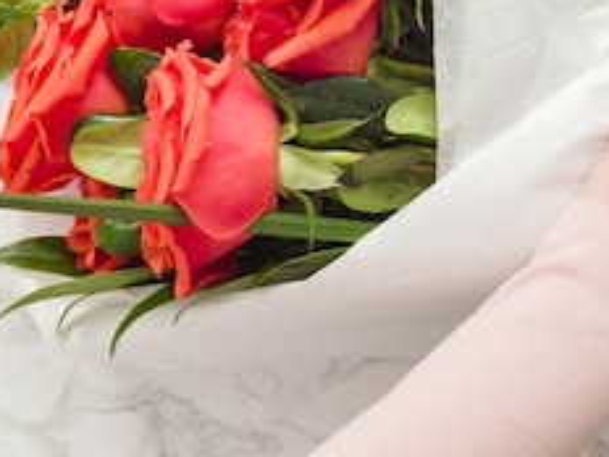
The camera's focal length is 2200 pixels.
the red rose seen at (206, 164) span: 0.095 m
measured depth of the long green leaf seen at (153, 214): 0.916 m
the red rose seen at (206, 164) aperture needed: 0.054 m
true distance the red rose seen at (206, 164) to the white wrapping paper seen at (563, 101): 0.170 m
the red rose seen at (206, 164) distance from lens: 0.902 m
